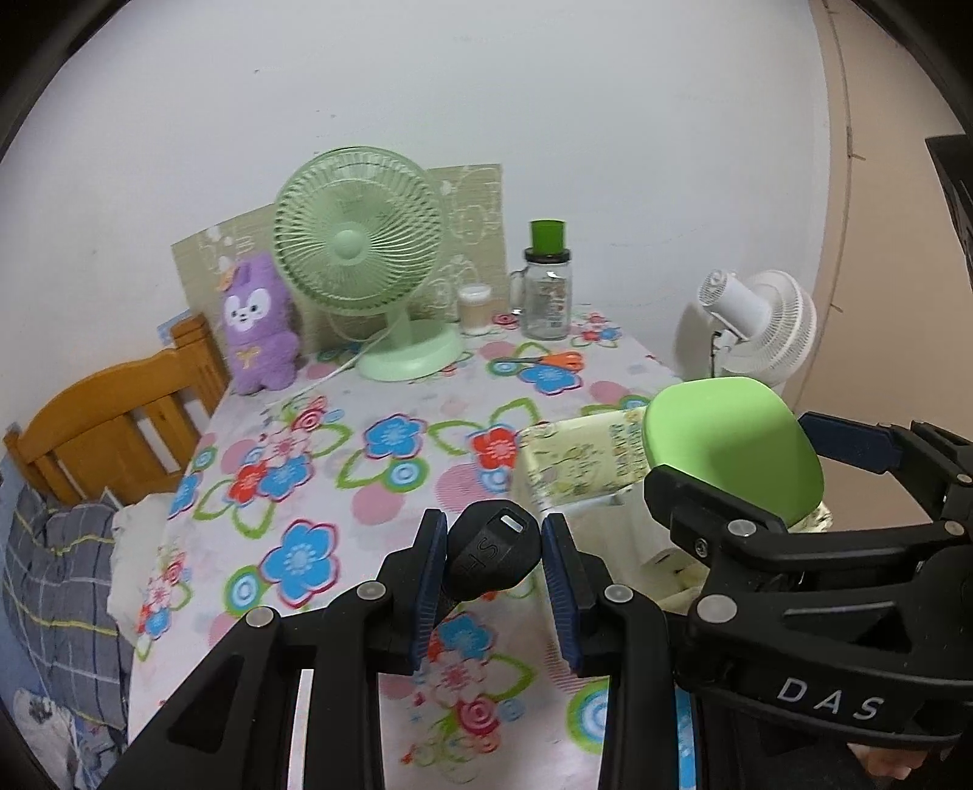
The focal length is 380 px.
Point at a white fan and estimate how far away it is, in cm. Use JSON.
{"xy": [754, 322], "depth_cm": 62.1}
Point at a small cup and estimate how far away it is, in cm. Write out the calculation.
Location: (476, 309)
Edge pixels: (473, 283), (479, 335)
Size in pixels = √((479 - 473)² + (335 - 283)²) = 52 px
Real size ≈ 8.7 cm
Distance = focal length · real size / size in pixels = 380 · 8.7 / 52 = 63.6 cm
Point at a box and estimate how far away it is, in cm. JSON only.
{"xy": [584, 456], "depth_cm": 28.5}
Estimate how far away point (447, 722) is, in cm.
19.0
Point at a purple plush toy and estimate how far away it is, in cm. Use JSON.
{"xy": [259, 332], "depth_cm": 48.1}
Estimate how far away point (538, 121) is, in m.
0.48
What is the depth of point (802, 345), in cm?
54.2
